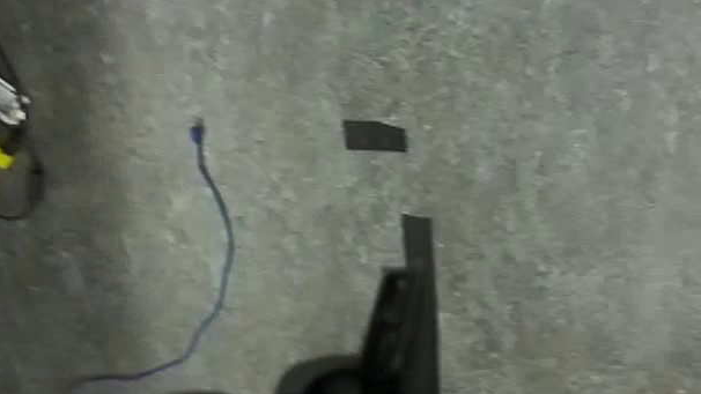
Who's farther from the camera here, point 410,20 or point 305,224? Format: JSON
Answer:
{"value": "point 305,224"}
Of point 541,133 and point 216,227, which has the smaller depth? Format: JSON
Answer:
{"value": "point 541,133"}
If I'm looking through this camera, how far away is point 489,282? Give it in meters. Format: JSON
Answer:
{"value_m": 1.36}
